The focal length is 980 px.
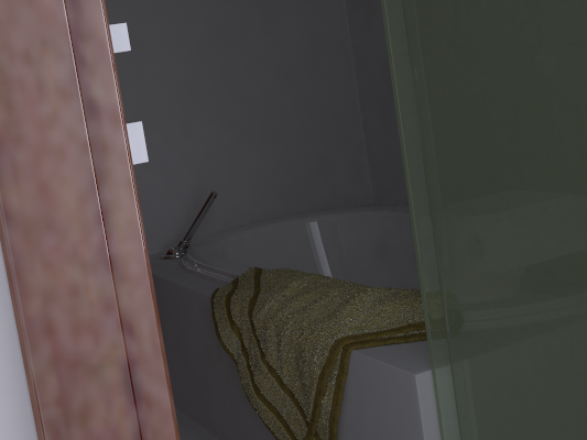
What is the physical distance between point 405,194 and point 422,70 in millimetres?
1943

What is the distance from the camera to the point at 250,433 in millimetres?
2612

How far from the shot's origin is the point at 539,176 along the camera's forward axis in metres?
1.50

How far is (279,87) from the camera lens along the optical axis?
3.61 meters

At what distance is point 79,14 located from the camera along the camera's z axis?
548 millimetres

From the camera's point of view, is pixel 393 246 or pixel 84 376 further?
pixel 393 246

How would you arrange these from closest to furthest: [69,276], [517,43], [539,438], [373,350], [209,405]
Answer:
1. [69,276]
2. [517,43]
3. [539,438]
4. [373,350]
5. [209,405]

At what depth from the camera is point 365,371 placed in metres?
1.98

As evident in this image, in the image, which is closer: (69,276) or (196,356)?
(69,276)

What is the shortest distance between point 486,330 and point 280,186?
2.01 metres

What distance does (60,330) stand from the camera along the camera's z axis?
1.81 feet

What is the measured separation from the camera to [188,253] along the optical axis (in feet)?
10.3

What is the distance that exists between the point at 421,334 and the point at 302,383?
330 mm

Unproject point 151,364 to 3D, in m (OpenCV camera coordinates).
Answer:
(-0.09, 0.09, 0.58)

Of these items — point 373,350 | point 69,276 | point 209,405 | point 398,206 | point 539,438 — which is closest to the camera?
point 69,276

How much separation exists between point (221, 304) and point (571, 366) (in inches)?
46.4

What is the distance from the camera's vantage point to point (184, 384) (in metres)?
3.02

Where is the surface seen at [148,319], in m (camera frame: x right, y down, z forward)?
(-0.09, 0.06, 0.58)

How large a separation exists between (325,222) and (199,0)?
0.91 m

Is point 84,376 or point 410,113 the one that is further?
point 410,113

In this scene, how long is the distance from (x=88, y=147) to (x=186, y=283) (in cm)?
234

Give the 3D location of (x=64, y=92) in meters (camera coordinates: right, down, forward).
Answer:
(-0.13, -0.07, 0.54)

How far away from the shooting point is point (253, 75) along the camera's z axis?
3.56m
